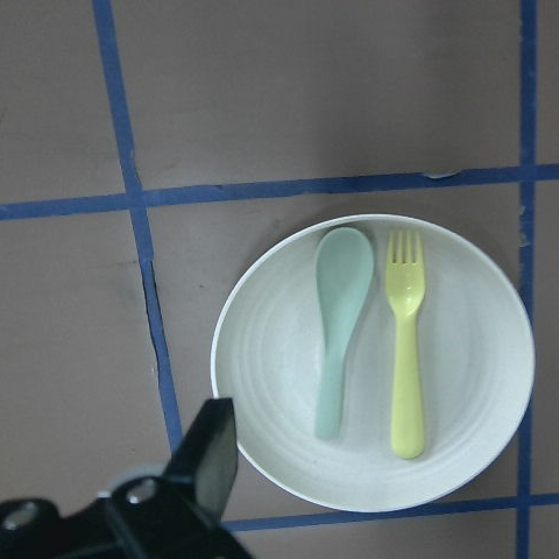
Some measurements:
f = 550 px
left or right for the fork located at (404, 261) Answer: Right
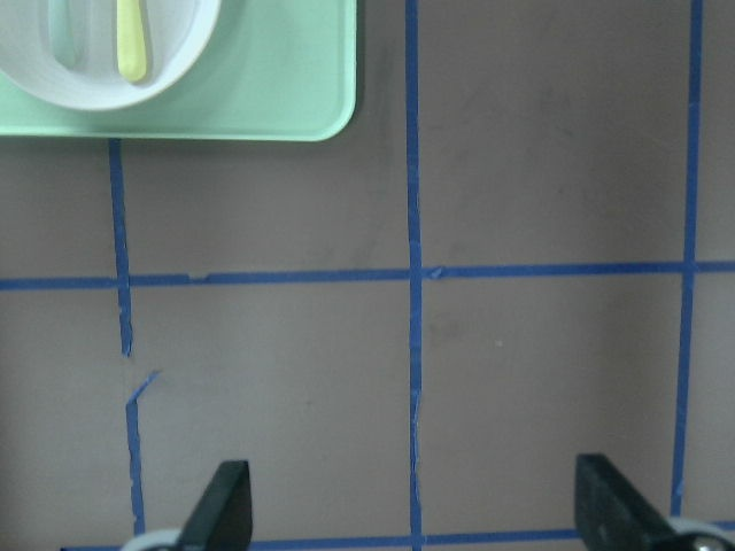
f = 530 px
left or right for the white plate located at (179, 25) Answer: Left
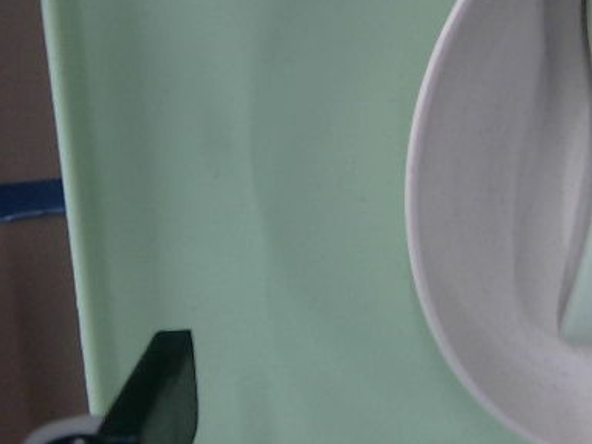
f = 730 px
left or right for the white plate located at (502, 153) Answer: Right
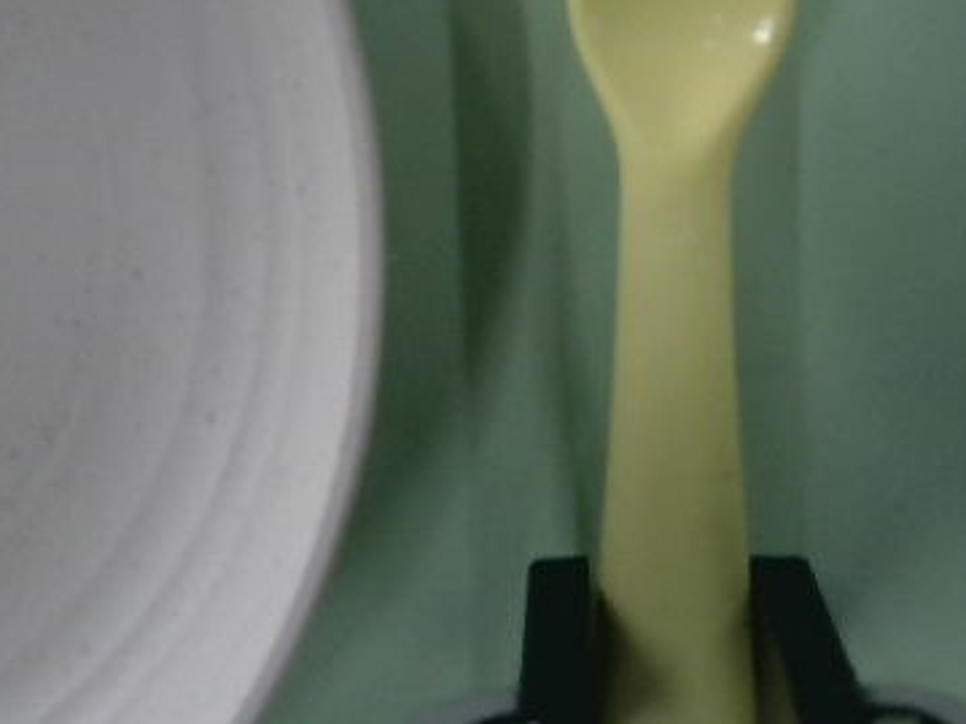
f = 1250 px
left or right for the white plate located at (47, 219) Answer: Left
